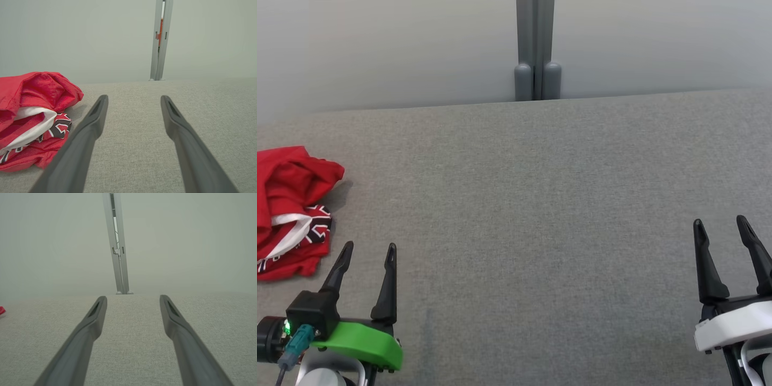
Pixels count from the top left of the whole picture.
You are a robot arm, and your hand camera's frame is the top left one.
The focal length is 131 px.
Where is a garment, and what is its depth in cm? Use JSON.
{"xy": [9, 118], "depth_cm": 16.4}
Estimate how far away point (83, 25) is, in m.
0.610
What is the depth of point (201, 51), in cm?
72.5
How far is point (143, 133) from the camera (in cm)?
25.0
